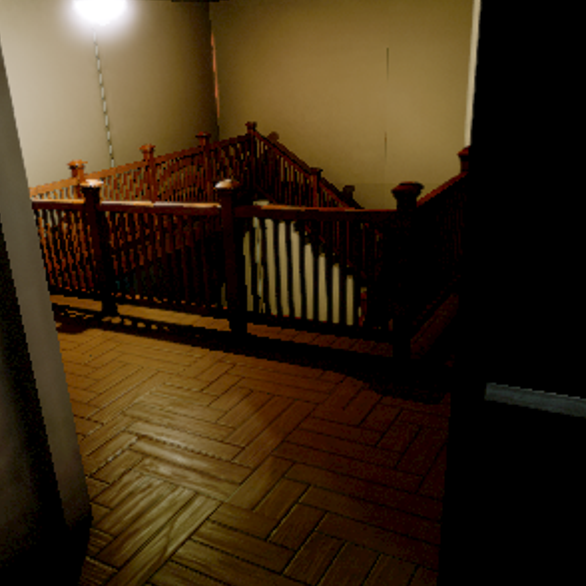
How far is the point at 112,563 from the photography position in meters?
2.38

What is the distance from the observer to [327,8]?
32.3 ft

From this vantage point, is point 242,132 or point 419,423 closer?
point 419,423

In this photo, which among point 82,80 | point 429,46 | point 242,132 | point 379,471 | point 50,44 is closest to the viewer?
point 379,471

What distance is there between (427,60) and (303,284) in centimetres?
625

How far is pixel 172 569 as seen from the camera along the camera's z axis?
236cm

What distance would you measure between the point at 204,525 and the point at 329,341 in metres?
2.05

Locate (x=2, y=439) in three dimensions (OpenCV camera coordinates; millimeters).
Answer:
(-1099, 555, 2241)

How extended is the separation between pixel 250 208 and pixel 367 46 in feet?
20.8

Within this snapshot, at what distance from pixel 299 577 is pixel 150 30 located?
8.77 meters

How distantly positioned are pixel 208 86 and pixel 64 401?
9.20 meters

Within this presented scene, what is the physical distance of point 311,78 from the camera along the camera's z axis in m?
10.2

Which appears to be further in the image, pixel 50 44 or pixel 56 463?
pixel 50 44

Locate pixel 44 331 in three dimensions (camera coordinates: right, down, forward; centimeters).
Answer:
(-94, 15, 230)

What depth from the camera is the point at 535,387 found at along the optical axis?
3.49ft

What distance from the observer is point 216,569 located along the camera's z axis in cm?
236

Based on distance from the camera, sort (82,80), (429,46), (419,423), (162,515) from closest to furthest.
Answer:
1. (162,515)
2. (419,423)
3. (82,80)
4. (429,46)

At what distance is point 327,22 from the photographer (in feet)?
32.4

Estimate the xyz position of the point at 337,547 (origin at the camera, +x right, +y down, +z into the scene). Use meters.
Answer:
(0.17, 1.01, 2.49)

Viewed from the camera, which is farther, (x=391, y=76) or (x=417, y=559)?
(x=391, y=76)

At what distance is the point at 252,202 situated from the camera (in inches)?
374

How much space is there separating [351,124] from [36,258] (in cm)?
846

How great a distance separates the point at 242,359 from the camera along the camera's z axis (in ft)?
13.9
